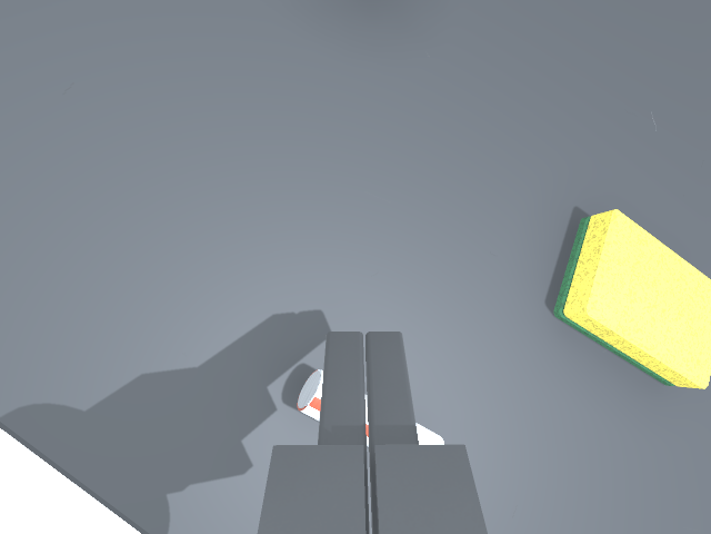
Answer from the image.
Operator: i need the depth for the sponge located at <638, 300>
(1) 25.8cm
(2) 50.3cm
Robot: (1)
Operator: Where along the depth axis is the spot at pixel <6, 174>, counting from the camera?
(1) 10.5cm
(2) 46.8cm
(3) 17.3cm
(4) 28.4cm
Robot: (3)
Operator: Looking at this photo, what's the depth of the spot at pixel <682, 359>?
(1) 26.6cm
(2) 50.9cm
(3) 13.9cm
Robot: (1)
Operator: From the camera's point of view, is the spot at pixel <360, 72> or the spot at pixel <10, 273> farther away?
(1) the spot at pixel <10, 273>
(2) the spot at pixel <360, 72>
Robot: (2)
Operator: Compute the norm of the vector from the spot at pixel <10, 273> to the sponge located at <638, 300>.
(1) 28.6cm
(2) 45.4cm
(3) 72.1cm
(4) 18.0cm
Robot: (1)
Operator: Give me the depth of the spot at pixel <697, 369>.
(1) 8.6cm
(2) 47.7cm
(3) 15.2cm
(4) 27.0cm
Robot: (4)
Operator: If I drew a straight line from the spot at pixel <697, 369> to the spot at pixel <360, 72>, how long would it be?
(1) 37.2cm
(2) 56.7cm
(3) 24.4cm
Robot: (3)
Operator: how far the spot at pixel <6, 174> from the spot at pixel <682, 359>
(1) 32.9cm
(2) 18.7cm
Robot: (1)
